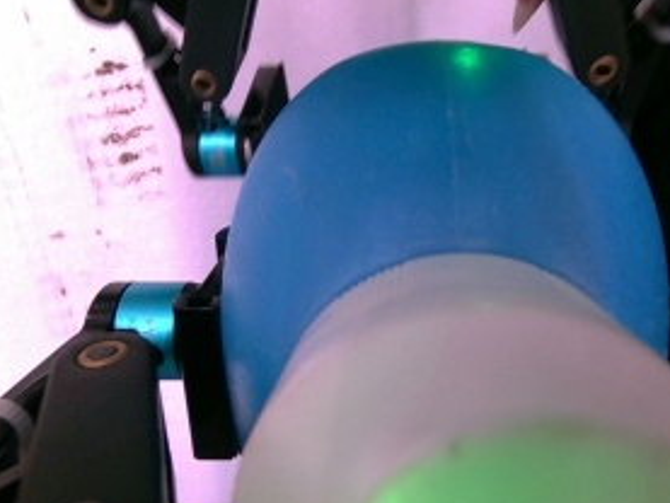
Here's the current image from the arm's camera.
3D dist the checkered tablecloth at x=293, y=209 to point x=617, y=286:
Not in frame.
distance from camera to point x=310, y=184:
3.5 inches.
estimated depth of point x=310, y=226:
3.5 inches.
